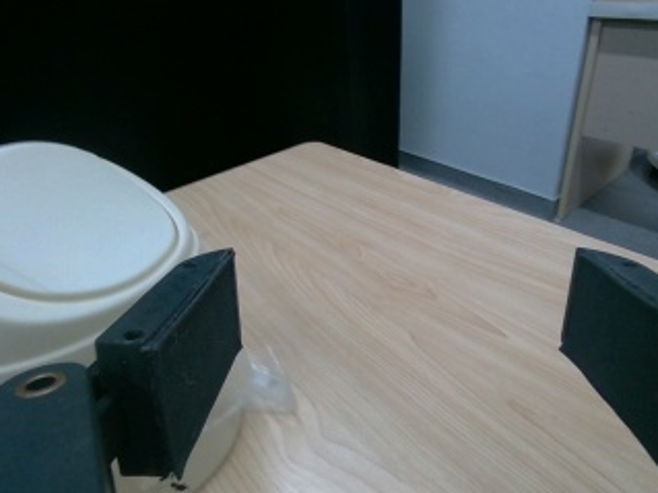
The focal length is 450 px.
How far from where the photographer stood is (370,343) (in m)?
0.360

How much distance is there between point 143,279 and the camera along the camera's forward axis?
0.209m

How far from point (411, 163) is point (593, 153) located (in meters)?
0.737

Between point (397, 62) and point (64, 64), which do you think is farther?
point (397, 62)

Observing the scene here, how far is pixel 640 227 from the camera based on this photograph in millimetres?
1471

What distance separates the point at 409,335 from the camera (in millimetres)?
362

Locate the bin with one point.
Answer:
(40,267)

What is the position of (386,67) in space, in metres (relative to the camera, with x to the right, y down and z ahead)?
(0.219, -0.674, 1.664)

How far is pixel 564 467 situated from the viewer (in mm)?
256

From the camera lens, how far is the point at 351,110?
1665 mm

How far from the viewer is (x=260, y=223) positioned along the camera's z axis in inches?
21.44

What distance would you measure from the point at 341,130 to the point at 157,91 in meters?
0.668

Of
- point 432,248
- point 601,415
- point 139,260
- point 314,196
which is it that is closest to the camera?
point 139,260

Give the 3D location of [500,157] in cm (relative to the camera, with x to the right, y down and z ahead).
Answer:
(65.0, -33.6, 164.8)

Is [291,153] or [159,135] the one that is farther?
[159,135]

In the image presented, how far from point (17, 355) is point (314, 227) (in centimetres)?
36.0

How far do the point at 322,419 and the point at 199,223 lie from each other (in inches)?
13.01

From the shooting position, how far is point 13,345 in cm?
18.2
